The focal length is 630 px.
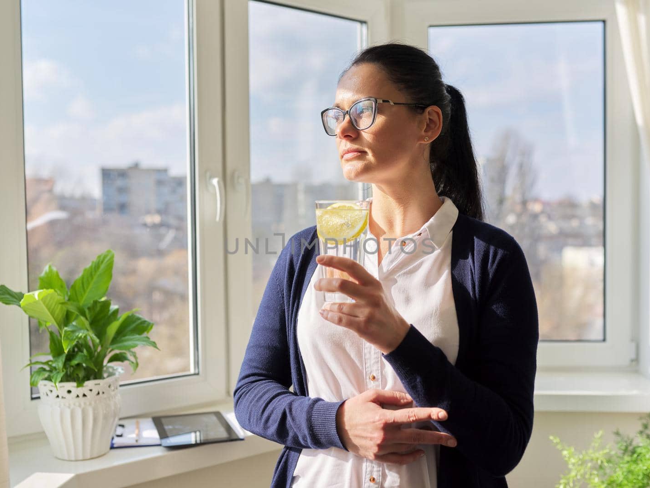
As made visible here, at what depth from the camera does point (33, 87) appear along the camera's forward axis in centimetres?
188

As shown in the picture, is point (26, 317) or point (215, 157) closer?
point (26, 317)

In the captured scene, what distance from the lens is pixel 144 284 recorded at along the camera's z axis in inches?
83.9

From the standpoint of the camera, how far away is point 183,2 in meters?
2.18

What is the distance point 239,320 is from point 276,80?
91 cm

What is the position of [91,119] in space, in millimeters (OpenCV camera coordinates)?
(-745, -398, 2011)

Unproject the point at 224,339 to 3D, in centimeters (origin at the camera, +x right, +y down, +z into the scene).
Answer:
(-36, 34, 225)

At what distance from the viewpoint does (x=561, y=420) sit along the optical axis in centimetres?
230

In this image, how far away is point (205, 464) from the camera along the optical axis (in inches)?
73.6

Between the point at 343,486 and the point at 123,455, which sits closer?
the point at 343,486

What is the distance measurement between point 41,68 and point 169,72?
42cm

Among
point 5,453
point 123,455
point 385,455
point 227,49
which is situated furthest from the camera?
point 227,49

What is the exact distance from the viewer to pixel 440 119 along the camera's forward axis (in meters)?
1.29

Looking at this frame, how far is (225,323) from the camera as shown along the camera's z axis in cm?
226

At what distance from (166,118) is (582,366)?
6.23 feet

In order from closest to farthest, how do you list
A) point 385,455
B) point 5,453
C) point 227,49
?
point 385,455, point 5,453, point 227,49

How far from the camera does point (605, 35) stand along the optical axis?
2571 millimetres

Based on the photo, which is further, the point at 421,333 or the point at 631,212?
the point at 631,212

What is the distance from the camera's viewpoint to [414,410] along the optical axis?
106 centimetres

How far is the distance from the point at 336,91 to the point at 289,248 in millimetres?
345

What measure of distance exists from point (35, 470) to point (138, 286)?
666mm

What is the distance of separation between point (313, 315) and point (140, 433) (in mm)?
969

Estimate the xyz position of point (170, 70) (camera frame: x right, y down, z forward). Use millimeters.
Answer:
(-532, -598, 2169)
